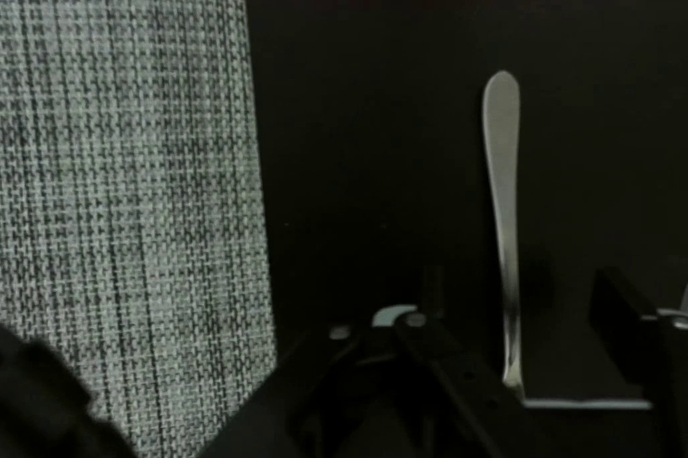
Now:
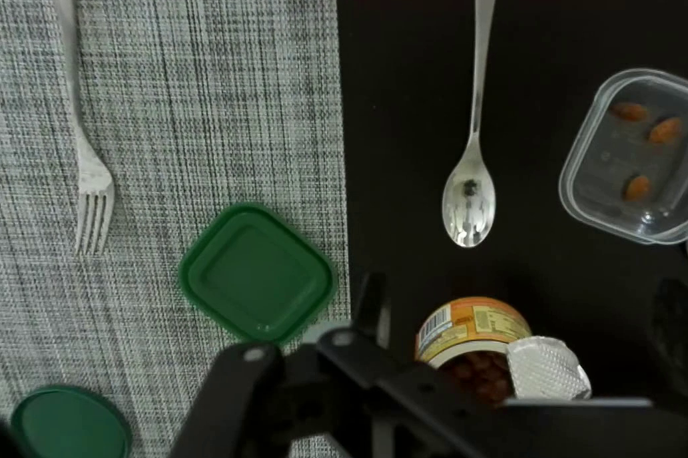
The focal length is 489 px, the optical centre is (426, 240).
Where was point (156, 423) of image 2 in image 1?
out of view
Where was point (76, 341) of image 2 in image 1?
out of view
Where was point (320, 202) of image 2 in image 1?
out of view
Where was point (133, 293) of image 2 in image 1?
out of view
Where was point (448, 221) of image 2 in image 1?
out of view
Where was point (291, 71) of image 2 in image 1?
[177, 293]
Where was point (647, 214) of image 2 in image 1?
out of view
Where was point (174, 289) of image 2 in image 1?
out of view
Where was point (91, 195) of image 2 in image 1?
out of view
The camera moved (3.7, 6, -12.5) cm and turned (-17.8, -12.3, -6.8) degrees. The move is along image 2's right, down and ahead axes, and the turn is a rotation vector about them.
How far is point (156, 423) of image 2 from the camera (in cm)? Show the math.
Same point in image 1: out of view, so can't triangulate
Depth: about 38.2 cm
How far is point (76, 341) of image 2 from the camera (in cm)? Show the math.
Same point in image 1: out of view, so can't triangulate
Depth: about 35.9 cm
